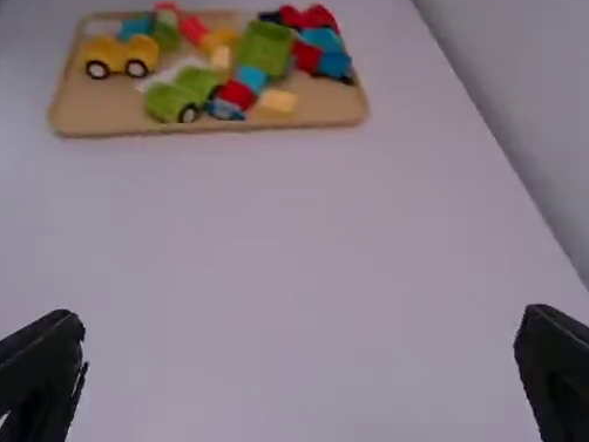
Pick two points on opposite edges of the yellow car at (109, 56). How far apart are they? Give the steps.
Physical size ≈ 9.5 cm
Edge pixels: (81, 57), (158, 55)
Size in pixels = √((158 - 81)² + (57 - 55)²) = 77 px
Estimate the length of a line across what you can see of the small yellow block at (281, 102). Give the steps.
Physical size ≈ 4.4 cm
Edge pixels: (259, 98), (295, 105)
Size in pixels = √((295 - 259)² + (105 - 98)²) = 37 px
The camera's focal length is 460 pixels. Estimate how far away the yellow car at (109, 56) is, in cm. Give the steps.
Depth = focal length · physical size / size in pixels = 460 · 9.5 / 77 = 56.8 cm
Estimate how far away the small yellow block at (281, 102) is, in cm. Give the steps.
Depth = focal length · physical size / size in pixels = 460 · 4.4 / 37 = 54.7 cm
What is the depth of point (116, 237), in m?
0.430
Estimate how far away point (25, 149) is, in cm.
49.7
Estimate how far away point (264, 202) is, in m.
0.473
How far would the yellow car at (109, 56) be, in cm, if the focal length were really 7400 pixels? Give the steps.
Depth = focal length · physical size / size in pixels = 7400 · 9.5 / 77 = 913.0 cm
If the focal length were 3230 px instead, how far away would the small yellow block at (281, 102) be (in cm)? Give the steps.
Depth = focal length · physical size / size in pixels = 3230 · 4.4 / 37 = 384.1 cm
